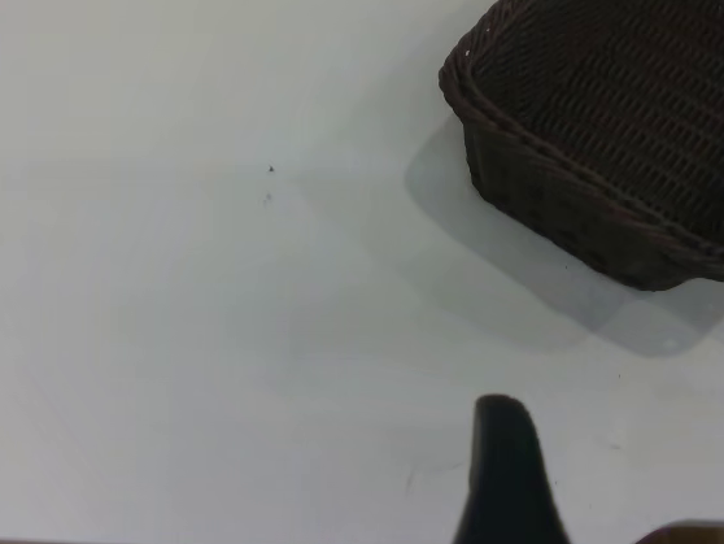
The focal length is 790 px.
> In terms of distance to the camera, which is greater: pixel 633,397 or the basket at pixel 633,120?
The basket at pixel 633,120.
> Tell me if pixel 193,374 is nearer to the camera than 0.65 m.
Yes.
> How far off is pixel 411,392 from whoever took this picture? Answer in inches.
~18.0 in.
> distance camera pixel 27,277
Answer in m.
~0.493 m.
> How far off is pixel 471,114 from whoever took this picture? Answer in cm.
~43.1 cm.
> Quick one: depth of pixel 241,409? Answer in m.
~0.450 m.
